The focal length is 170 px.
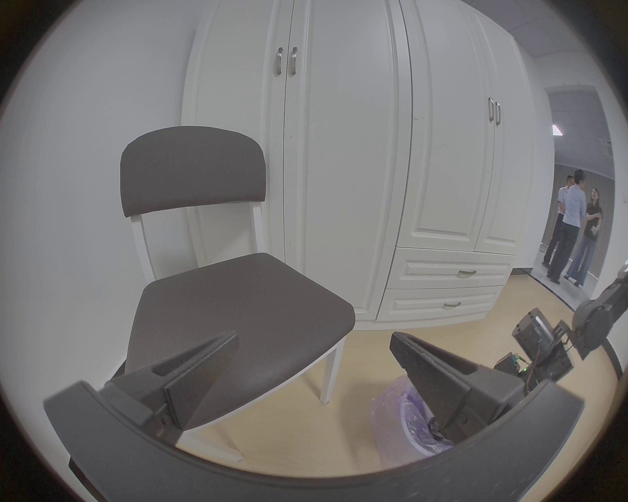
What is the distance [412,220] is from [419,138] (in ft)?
0.91

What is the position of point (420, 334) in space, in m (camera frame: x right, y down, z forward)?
(0.542, 0.419, 0.718)

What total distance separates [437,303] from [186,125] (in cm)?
127.6

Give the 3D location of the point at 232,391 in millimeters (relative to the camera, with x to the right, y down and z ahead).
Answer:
(-92, 161, 148)

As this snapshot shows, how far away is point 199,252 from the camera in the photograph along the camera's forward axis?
621 mm

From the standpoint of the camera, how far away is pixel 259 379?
169 millimetres

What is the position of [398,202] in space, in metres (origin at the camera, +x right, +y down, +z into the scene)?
(0.283, -0.163, 0.514)

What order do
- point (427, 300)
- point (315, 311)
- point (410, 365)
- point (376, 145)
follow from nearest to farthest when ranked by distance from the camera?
point (410, 365), point (315, 311), point (376, 145), point (427, 300)

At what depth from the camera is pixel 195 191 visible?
0.35m

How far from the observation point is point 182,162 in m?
0.31

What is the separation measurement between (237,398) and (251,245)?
1.679ft

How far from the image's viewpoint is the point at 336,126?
1.427ft

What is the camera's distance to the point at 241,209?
1.788 ft

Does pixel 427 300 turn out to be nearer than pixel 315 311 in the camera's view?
No

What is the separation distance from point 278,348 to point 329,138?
1.772 ft

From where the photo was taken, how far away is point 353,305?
2.272 feet

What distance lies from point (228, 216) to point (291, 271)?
33.7cm

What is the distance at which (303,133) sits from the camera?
1.471 ft

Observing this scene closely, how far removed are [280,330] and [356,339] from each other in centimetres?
60.6

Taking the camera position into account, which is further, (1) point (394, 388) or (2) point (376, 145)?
(2) point (376, 145)

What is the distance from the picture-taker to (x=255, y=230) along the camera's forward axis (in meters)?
0.51

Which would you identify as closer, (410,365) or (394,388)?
(410,365)

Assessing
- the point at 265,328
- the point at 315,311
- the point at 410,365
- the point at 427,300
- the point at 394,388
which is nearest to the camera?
the point at 410,365
